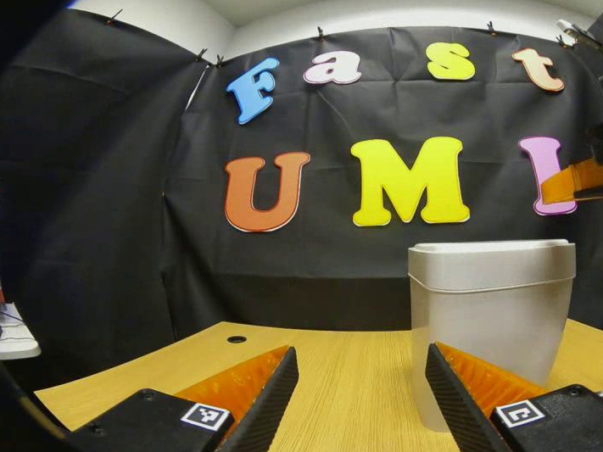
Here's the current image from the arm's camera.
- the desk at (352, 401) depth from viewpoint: 34.3 cm.
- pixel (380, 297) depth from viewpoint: 66.3 cm.
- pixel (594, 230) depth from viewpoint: 44.9 cm.
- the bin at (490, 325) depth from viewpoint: 20.2 cm.
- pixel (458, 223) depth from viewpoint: 66.8 cm.
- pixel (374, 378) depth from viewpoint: 41.0 cm.
